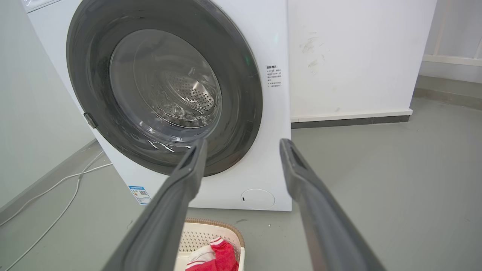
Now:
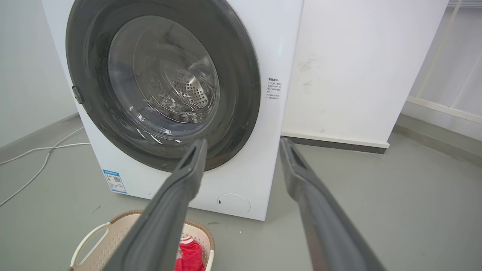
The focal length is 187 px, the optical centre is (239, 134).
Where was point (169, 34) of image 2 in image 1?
[163, 44]
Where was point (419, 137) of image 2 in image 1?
[444, 97]
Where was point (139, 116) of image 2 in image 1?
[150, 129]
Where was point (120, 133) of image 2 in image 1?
[136, 149]
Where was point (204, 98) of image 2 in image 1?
[211, 100]
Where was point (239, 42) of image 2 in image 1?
[229, 36]
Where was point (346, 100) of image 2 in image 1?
[357, 72]
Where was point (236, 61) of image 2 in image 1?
[230, 56]
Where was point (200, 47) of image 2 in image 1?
[193, 51]
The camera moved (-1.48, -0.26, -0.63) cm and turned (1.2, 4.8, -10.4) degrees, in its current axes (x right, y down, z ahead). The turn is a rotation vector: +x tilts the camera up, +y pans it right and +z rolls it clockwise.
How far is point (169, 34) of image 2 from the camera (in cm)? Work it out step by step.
Same point in image 1: (163, 44)
Lens distortion: small
Corrected for the turn = (163, 44) rotated by (-1.2, -4.8, 10.4) degrees = (163, 32)
Shift in x = 163 - 169 = -6 px, too small to triangulate
Depth by eye ≈ 42.2 cm
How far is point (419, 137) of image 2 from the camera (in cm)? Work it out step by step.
Same point in image 1: (444, 97)
Lens distortion: too large to triangulate
Depth by eye ≈ 123.5 cm
